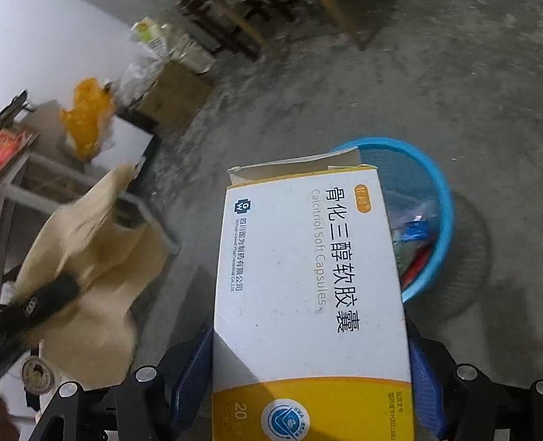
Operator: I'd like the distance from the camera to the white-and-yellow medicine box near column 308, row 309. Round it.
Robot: Somewhere near 10 centimetres.
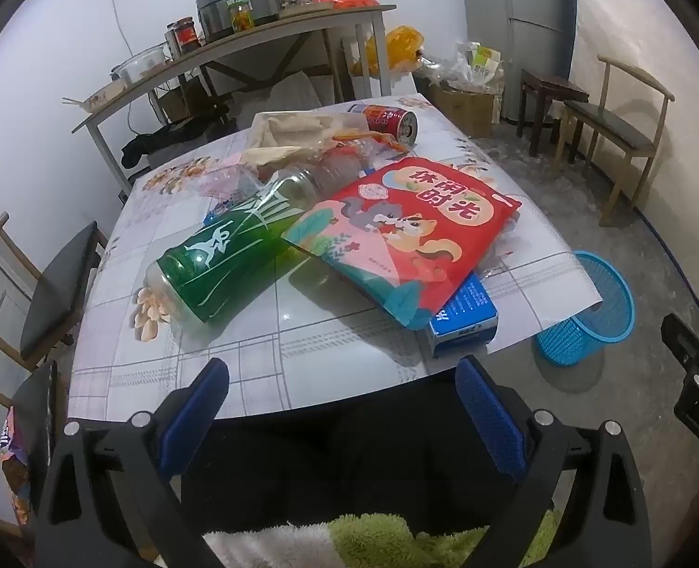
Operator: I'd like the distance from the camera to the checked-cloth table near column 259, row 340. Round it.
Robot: Somewhere near 21 centimetres.
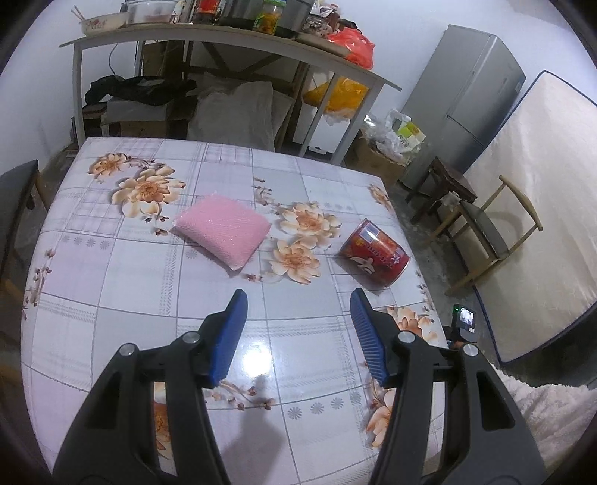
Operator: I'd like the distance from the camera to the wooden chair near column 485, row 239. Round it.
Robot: Somewhere near 89 centimetres.
